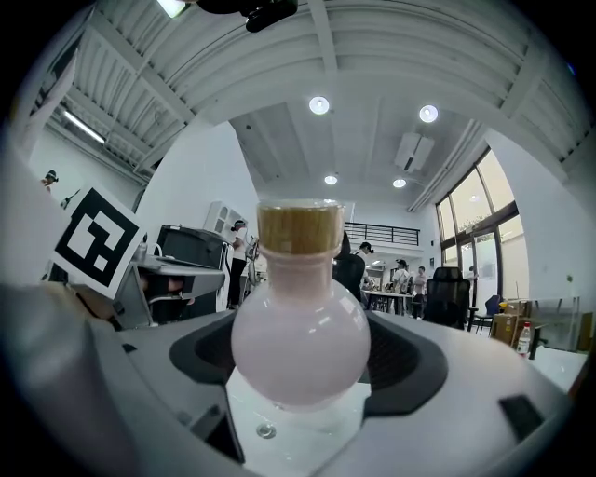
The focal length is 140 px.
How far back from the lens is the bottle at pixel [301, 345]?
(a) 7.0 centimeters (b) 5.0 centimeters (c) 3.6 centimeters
b
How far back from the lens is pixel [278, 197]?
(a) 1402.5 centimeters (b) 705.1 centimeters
b
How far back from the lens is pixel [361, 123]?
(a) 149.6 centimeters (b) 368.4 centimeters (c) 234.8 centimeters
b
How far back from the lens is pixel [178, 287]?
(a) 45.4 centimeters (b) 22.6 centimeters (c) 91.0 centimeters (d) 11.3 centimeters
d
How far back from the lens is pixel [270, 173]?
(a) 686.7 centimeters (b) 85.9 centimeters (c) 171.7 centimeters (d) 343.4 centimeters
a
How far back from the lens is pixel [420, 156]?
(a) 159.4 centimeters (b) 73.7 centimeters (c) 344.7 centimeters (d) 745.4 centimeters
c
